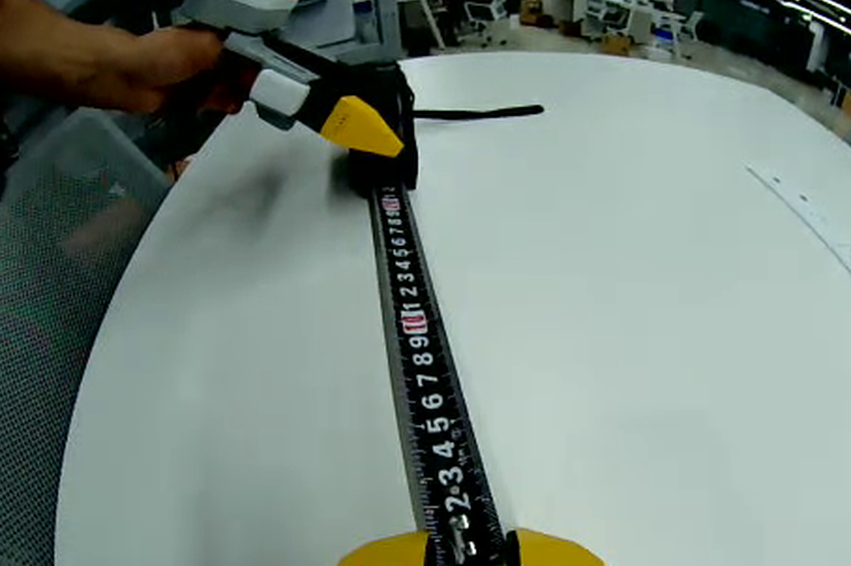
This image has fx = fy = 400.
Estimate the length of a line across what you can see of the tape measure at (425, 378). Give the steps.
Physical size ≈ 2.4 cm
Endpoints: (394, 387), (454, 370)
Apparent size = √((454 - 394)² + (387 - 370)²) = 62 px
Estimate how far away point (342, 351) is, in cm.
17.6
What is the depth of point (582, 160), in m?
0.29
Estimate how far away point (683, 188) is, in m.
0.27
